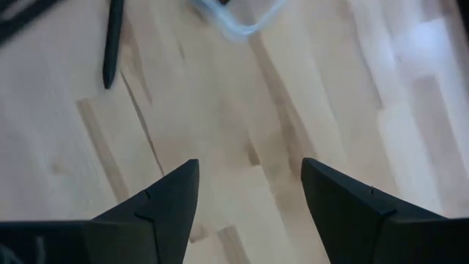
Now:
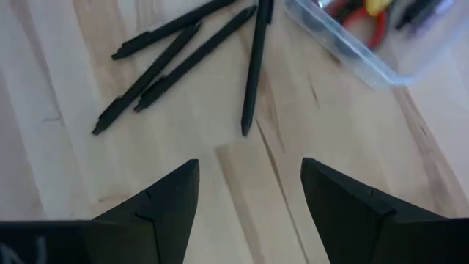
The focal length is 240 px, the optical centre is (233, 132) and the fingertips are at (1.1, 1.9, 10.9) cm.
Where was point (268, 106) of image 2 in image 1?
[133, 57]
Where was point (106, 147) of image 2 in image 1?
out of view
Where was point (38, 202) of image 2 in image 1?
out of view
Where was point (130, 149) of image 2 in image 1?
out of view
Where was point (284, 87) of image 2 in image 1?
[149, 39]
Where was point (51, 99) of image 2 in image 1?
out of view
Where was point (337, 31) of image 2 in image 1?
out of view
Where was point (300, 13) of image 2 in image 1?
out of view
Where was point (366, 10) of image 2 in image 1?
out of view
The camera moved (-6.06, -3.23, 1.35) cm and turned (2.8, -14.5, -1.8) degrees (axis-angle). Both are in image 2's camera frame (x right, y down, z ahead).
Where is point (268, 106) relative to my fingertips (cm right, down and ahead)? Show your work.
In image 1: (133, 57)
Lens distortion: small
With the camera's turn undone = (133, 57) rotated by (-2.8, 14.5, 1.8) degrees = (202, 72)
Shift in x = 202 - 268 = -66 px
Pixels from centre = 202 - 233 = -31 px
Depth = (focal length * move right - pixels from centre * move ahead) / shift = (240 * (-6.06) - (-31) * 1.35) / (-66) = (-1454.4 - (-41.85)) / (-66) = -1412.55 / (-66) = 21.4 cm
Right of the camera = (x - centre x) * depth / focal length = (268 - 233) * 21.4 / 240 = 3.1 cm
Down from the camera = (y - centre y) * depth / focal length = (106 - 132) * 21.4 / 240 = -2.3 cm
From the fingertips = (right, down, depth) - fingertips = (3.1, -2.3, 21.4) - (1.1, 1.9, 10.9) = (2.0, -4.2, 10.5) cm
Between the fingers? no
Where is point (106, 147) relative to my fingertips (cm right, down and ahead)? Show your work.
In image 1: out of view, so can't triangulate
Depth by eye ≈ 22.1 cm
Right of the camera = (x - centre x) * depth / focal length = (106 - 233) * 22.1 / 240 = -11.7 cm
Down from the camera = (y - centre y) * depth / focal length = (147 - 132) * 22.1 / 240 = 1.4 cm
From the fingertips = (right, down, depth) - fingertips = (-11.7, 1.4, 22.1) - (1.1, 1.9, 10.9) = (-12.8, -0.5, 11.2) cm
Between the fingers? no
